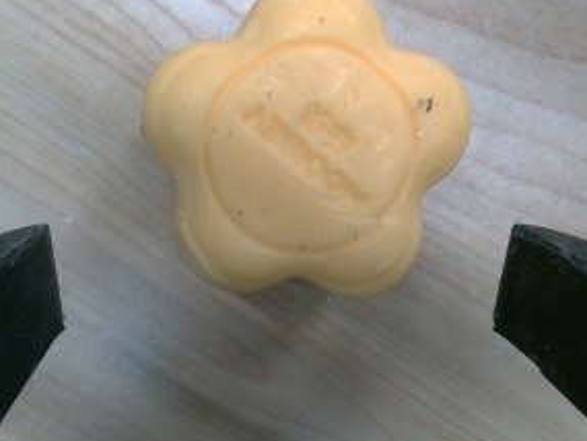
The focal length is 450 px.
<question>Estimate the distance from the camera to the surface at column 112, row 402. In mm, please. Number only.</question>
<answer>120</answer>
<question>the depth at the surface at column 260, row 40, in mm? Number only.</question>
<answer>80</answer>
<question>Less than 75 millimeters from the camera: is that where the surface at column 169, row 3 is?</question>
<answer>no</answer>
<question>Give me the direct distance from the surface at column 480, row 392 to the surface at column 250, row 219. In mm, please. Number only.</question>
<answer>91</answer>
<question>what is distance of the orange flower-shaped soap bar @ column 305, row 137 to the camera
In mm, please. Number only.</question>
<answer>80</answer>
